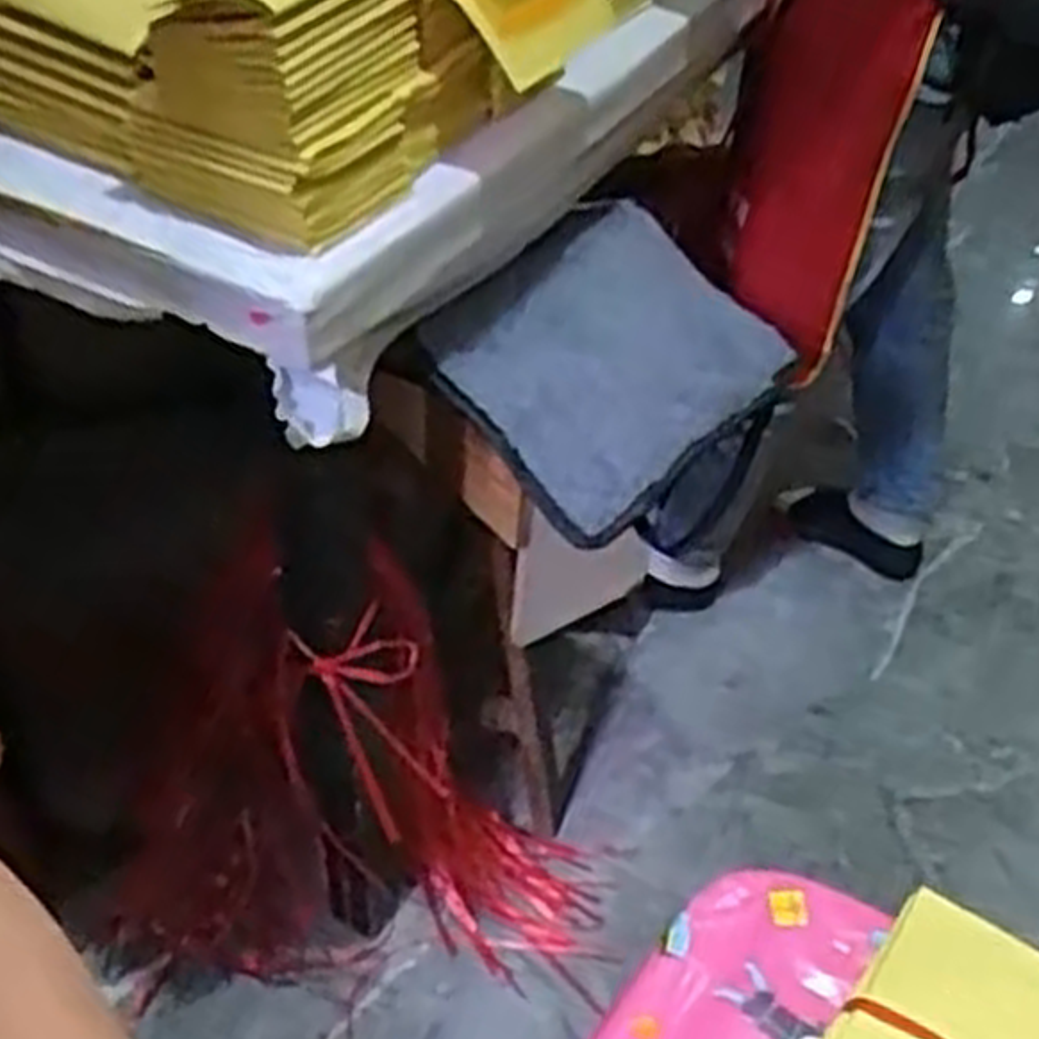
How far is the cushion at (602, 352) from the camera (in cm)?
128.9
